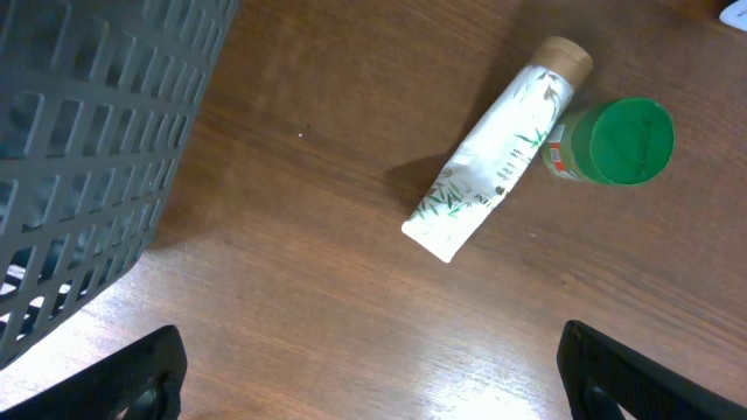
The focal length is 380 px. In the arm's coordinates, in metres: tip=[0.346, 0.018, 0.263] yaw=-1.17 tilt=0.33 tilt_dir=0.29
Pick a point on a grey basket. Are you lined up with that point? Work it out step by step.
Grey basket: pixel (107, 62)
Going straight down, the gripper lands at: (362, 210)
Gap right in the image ≈ -0.123 m
Gap up in the image ≈ 0.092 m
Image right, in the arm's axes = (cos(yaw), sin(yaw)) = (cos(-1.17), sin(-1.17)) = (0.390, -0.921)
Image up, in the arm's axes = (-sin(yaw), cos(yaw)) = (0.921, 0.390)
Move = gap right × image right + gap up × image up = -0.123 × (0.390, -0.921) + 0.092 × (0.921, 0.390) = (0.037, 0.149) m
New position = tip + move = (0.346, 0.018) + (0.037, 0.149) = (0.383, 0.167) m
Length of the move = √(0.037² + 0.149²) = 0.154 m
Lined up (within 0.02 m)? 0.154 ≥ 0.02, so no
